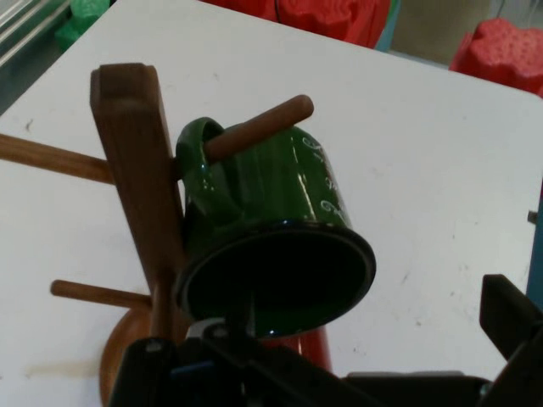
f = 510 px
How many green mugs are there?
There is one green mug.
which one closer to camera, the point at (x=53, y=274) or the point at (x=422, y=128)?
point at (x=53, y=274)
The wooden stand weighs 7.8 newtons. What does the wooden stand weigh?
The wooden stand weighs 7.8 newtons.
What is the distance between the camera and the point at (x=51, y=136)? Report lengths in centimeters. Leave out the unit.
58.6
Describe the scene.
A green mug with a dark rim hangs by its handle from a wooden stand on a white table. Something red is partly visible beneath it, and more red objects are in the background. Black gripper parts show along the bottom and right edges.
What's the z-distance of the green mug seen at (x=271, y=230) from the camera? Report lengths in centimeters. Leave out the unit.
20.1
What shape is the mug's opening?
Round
